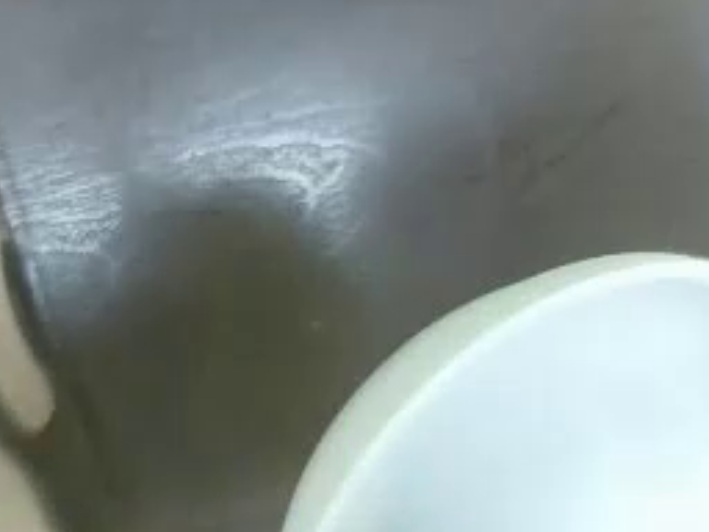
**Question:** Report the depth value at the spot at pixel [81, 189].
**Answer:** The depth is 334 millimetres.

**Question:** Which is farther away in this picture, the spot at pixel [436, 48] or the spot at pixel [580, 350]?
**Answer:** The spot at pixel [436, 48] sits farther back.

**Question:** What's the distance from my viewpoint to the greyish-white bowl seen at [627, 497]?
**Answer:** Around 165 millimetres.

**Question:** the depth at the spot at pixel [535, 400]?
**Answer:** It's 152 millimetres away.

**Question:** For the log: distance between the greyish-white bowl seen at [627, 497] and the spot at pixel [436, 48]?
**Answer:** Around 239 millimetres, point to point.

